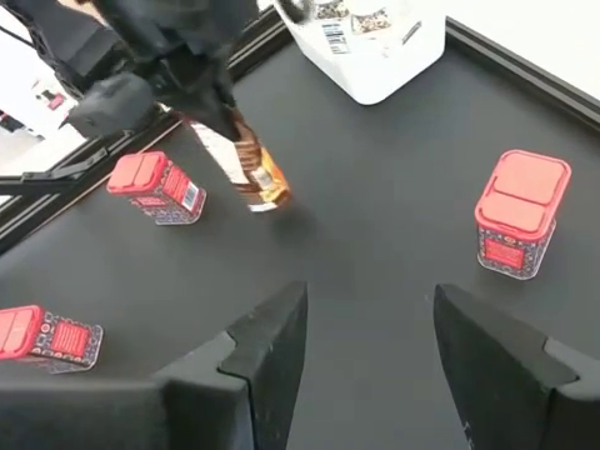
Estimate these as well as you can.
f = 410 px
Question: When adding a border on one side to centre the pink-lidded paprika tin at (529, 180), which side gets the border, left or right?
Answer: right

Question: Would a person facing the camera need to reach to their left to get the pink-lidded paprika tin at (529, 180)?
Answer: yes

